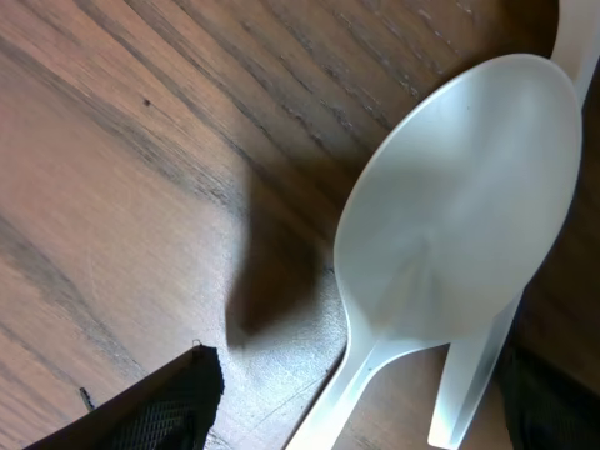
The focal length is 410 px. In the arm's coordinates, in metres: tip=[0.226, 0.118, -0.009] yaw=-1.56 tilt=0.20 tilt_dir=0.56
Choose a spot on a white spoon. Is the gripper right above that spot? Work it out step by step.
White spoon: pixel (456, 208)
Spot straight below the gripper: (352, 364)
Offset right in the picture: about 0.020 m
Offset up in the picture: about 0.041 m
Picture right, in the arm's axes = (cos(yaw), sin(yaw)) = (cos(-1.56), sin(-1.56)) = (0.011, -1.000)
Picture up, in the arm's axes = (-sin(yaw), cos(yaw)) = (1.000, 0.011)
Move = offset right * picture right + offset up * picture up = 0.020 * (0.011, -1.000) + 0.041 * (1.000, 0.011) = (0.041, -0.020) m
Goal = tip + move = (0.226, 0.118) + (0.041, -0.020) = (0.267, 0.098) m
Length of the move = sqrt(0.041^2 + (-0.020)^2) = 0.046 m
Lined up (within 0.02 m)? 0.046 >= 0.02, so no
